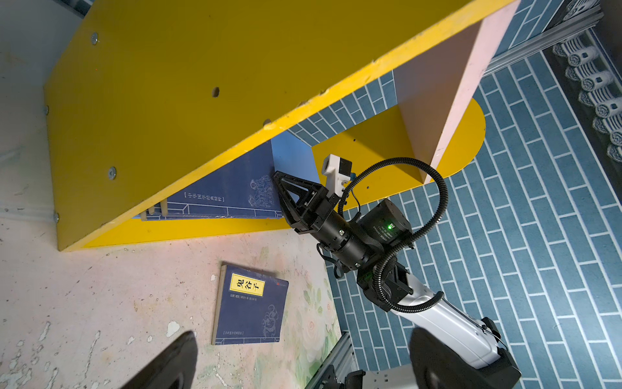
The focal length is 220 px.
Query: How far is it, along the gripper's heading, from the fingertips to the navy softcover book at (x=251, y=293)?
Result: 28.4 cm
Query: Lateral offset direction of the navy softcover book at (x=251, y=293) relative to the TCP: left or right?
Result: Left
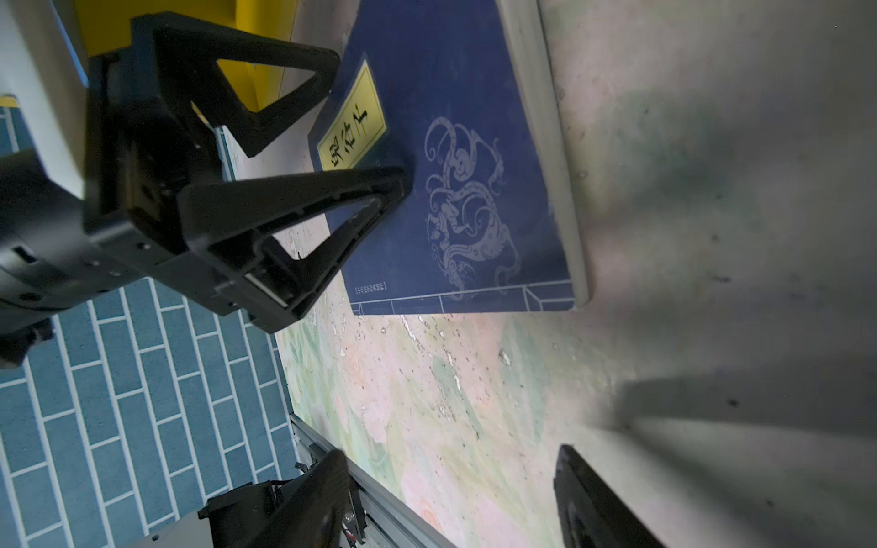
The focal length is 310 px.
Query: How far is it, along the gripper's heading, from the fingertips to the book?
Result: 6.8 cm
